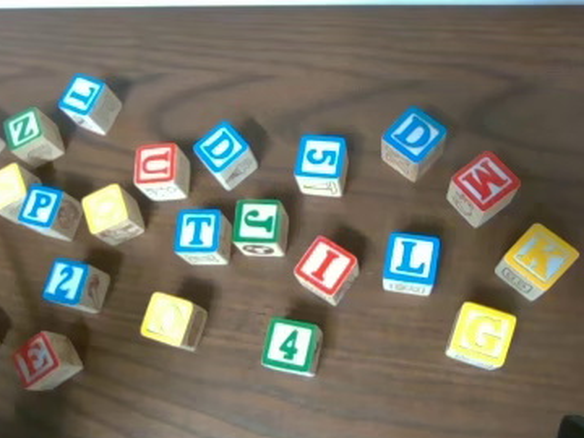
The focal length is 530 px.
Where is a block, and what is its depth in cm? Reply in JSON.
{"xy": [542, 255], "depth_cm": 30.1}
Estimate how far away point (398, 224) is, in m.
0.355
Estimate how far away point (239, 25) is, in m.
0.420
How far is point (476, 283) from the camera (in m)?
0.335
